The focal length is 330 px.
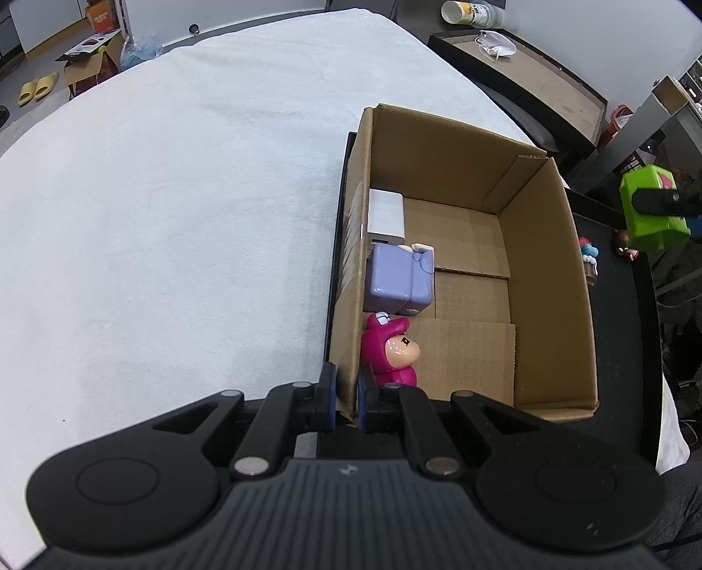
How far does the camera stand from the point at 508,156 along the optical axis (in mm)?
212

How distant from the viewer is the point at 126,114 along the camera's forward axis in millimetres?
277

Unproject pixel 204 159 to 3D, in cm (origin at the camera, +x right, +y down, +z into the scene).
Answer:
(-13.4, -12.6, 26.8)

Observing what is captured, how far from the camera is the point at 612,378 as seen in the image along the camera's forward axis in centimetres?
26.0

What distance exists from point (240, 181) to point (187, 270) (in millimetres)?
93

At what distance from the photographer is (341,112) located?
0.314 metres

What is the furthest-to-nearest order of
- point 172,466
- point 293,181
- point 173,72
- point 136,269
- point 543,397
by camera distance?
point 173,72 → point 293,181 → point 136,269 → point 543,397 → point 172,466

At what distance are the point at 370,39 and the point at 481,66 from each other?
184 mm

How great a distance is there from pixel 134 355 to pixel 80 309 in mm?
72

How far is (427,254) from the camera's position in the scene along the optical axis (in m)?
0.213

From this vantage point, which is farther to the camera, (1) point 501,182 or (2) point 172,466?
(1) point 501,182

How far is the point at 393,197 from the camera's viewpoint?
245mm

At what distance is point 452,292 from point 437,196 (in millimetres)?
85

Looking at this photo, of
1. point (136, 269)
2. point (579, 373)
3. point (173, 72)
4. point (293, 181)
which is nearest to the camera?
point (579, 373)

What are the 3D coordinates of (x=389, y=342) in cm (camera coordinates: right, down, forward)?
(2.5, 2.9, 19.3)

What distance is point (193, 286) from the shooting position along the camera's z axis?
0.748ft

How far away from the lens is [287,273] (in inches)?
9.57

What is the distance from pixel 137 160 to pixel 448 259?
31.0cm

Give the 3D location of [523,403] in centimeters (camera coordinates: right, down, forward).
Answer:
(13.5, 8.4, 21.4)

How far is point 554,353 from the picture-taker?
0.631 ft

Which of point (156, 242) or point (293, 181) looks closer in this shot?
point (156, 242)

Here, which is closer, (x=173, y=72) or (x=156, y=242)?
(x=156, y=242)

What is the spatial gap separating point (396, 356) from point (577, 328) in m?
0.123
